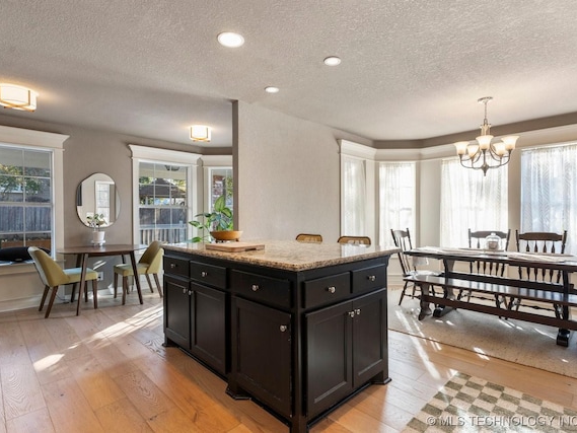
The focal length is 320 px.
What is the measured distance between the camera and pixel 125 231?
5081 millimetres

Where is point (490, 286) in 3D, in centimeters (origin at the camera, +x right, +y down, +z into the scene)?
(214, 74, 337)

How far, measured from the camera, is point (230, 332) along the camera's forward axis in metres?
2.13

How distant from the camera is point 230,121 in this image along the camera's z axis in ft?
14.3

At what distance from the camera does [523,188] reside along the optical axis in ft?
14.6

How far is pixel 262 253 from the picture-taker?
222 cm

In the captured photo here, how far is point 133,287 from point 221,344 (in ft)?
11.6

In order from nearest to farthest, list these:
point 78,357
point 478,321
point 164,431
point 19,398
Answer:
point 164,431 → point 19,398 → point 78,357 → point 478,321

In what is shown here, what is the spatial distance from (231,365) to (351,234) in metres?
3.43

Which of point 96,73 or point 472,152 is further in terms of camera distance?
point 472,152

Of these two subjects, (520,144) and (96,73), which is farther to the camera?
(520,144)

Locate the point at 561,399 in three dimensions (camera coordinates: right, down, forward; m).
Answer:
(1.77, 1.19, 2.07)

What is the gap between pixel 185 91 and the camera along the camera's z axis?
328 centimetres

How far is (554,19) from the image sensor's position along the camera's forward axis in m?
2.06

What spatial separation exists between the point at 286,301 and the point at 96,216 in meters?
4.19

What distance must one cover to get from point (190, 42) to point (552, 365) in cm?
374

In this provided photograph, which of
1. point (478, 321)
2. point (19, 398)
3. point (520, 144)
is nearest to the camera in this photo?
point (19, 398)

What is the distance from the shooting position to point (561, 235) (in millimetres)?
3648

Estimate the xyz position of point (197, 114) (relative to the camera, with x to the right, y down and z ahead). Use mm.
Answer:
(-1157, -1298, 4029)

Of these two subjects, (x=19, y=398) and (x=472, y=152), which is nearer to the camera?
(x=19, y=398)

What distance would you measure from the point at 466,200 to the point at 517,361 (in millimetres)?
2974

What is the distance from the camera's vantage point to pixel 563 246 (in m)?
3.55

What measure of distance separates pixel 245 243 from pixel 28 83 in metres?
2.67
